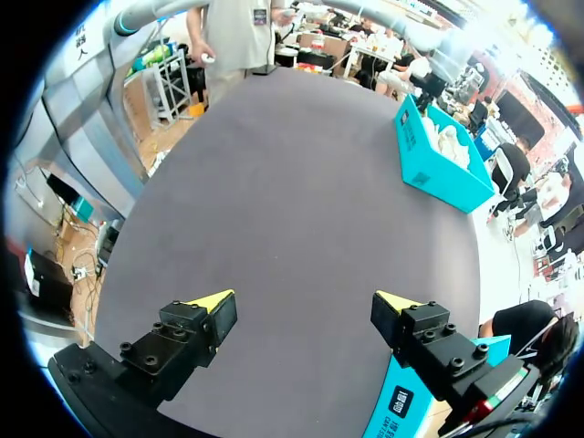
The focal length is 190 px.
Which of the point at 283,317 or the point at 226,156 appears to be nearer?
the point at 283,317

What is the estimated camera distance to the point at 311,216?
0.385 meters

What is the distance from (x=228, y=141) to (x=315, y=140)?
23.3 centimetres

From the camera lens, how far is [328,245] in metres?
0.364

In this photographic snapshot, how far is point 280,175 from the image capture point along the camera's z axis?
418mm

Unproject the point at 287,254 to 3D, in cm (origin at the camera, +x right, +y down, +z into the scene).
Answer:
(-3.2, 5.4, 34.6)

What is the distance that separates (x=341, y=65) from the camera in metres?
2.100

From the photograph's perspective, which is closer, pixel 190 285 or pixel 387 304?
pixel 387 304

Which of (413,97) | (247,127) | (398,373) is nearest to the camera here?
(398,373)

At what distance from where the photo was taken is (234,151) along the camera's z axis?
43.2 cm

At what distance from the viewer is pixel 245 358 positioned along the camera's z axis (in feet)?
0.836

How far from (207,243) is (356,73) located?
291.7cm

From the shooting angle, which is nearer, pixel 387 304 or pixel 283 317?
pixel 387 304

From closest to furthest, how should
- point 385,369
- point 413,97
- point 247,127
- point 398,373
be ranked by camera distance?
point 398,373 < point 385,369 < point 247,127 < point 413,97

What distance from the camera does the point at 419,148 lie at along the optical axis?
1.341 feet

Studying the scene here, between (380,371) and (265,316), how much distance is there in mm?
249

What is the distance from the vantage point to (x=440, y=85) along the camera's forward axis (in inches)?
14.54

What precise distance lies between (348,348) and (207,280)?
27.8 centimetres

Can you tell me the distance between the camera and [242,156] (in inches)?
16.83

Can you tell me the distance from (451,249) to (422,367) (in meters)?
0.504

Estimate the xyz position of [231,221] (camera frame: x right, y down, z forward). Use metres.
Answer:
(-0.144, -0.006, 0.355)

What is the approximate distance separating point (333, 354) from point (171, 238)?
378mm

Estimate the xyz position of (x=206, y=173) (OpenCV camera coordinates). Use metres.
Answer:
(-0.229, -0.117, 0.393)
